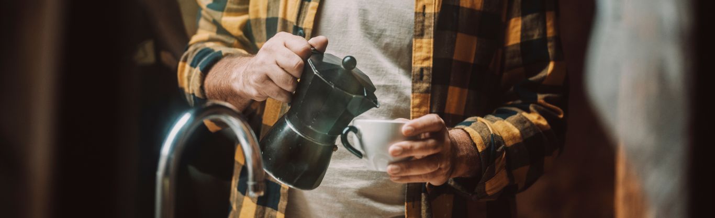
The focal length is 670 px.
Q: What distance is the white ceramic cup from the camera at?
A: 37 inches
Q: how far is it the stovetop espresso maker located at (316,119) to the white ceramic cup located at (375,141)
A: 4 inches
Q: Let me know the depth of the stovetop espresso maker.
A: 38 inches
